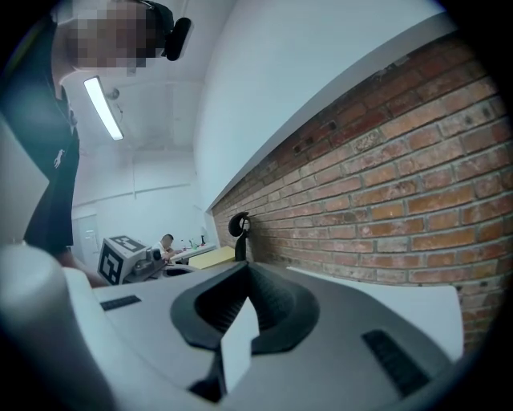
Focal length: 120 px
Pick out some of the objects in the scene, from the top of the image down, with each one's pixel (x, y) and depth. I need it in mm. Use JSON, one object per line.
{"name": "black desk fan", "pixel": [239, 225], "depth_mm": 852}
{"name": "yellow board", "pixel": [225, 254], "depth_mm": 1380}

